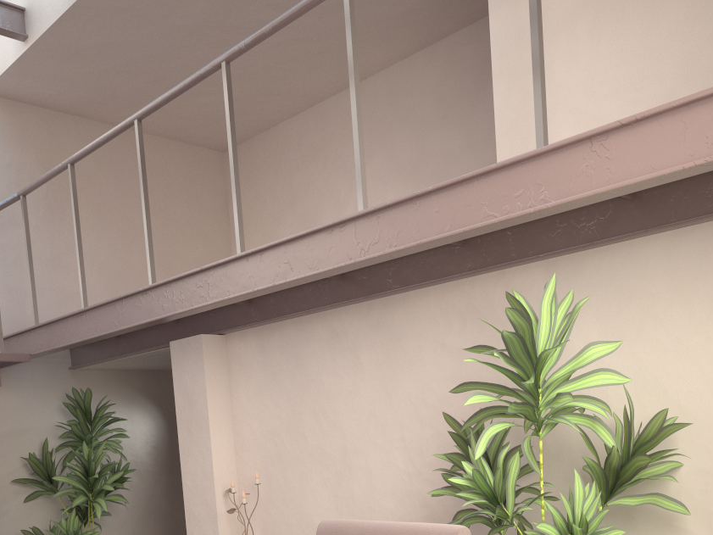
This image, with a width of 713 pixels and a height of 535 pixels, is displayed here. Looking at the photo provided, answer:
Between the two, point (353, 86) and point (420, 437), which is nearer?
point (353, 86)

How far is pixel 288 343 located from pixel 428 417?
3.95ft

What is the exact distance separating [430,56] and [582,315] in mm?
3748

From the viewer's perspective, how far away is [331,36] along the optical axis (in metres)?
6.46

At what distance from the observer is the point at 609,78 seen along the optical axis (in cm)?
359

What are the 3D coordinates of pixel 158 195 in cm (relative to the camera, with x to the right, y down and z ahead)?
(-190, -65, 794)

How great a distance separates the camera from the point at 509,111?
3.94 m

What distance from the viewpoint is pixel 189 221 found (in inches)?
320

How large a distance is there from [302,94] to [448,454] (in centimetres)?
484

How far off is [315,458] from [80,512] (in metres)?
2.85

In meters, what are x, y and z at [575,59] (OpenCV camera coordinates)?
(0.96, -0.87, 3.72)

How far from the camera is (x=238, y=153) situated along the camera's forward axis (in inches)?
332

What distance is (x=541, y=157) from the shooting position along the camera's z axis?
2829mm

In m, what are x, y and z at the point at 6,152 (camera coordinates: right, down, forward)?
(-2.90, -0.90, 6.99)

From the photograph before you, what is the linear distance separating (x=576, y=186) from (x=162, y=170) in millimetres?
5947

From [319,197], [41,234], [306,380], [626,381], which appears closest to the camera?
[626,381]

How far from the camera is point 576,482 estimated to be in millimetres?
2720

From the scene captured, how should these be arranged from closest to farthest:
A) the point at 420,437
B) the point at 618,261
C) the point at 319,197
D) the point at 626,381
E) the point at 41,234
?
the point at 626,381
the point at 618,261
the point at 420,437
the point at 41,234
the point at 319,197

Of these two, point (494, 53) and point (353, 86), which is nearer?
point (353, 86)

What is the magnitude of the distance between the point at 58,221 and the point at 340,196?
2466 millimetres

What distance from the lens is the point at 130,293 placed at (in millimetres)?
4734

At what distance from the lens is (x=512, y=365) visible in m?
2.76

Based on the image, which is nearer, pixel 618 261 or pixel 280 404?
pixel 618 261
